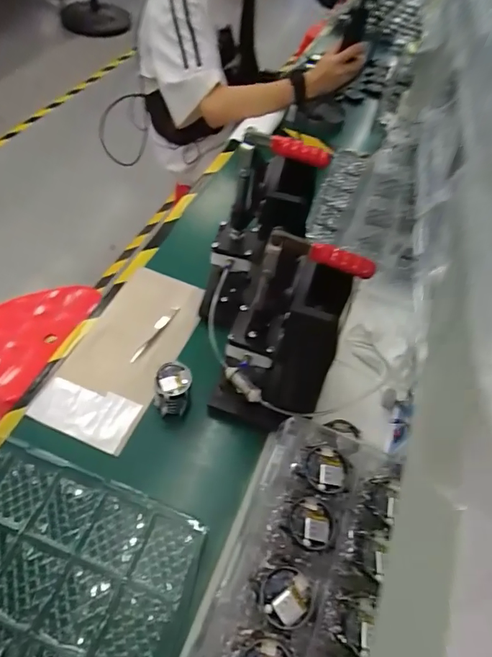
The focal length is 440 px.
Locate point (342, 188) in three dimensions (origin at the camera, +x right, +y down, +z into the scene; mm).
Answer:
(174, -254, 797)

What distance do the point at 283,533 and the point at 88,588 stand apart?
213mm

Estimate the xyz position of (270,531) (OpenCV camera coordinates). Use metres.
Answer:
(0.022, 0.182, 0.395)

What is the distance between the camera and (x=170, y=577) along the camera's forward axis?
17.75 inches

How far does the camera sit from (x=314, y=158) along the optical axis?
0.452m

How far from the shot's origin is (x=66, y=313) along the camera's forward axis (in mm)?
978

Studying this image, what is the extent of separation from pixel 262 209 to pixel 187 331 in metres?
0.222

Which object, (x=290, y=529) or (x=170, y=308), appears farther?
(x=170, y=308)

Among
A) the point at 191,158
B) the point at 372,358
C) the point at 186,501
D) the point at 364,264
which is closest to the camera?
the point at 364,264

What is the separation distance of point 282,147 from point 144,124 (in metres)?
1.053

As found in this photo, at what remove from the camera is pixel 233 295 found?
25.69 inches

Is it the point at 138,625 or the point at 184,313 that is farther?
the point at 184,313

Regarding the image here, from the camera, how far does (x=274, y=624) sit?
1.168ft

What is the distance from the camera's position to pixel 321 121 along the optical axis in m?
0.939

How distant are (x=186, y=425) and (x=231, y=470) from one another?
0.259ft

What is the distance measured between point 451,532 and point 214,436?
33.1 cm

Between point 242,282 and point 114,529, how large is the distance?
356 mm

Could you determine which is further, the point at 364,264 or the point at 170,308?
the point at 170,308

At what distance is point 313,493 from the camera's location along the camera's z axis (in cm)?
41.2

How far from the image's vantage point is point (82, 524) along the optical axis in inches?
18.67

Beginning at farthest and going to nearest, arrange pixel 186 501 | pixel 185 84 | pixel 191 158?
pixel 191 158 > pixel 185 84 > pixel 186 501

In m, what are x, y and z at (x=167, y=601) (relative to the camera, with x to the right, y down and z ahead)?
(-0.079, 0.272, 0.438)

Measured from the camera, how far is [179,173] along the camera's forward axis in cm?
125.6
